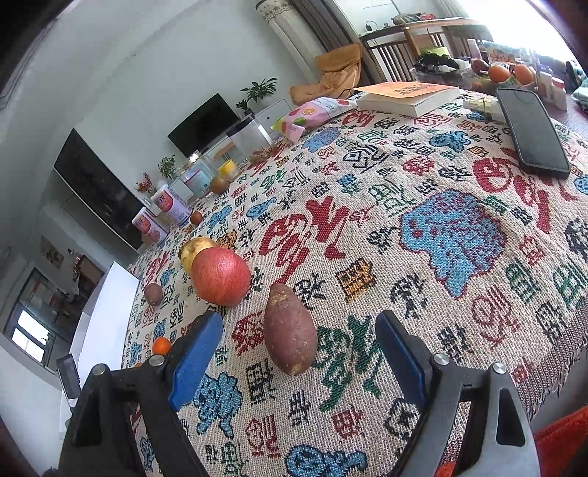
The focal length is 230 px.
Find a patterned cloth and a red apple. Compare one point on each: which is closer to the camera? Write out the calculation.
Patterned cloth: pixel (452, 235), depth ~ 15.8 cm
Red apple: pixel (220, 276), depth ~ 21.2 cm
Comparison: 15.8 < 21.2
Answer: patterned cloth
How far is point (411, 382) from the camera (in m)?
0.065
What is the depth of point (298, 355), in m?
0.137
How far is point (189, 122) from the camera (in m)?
2.284
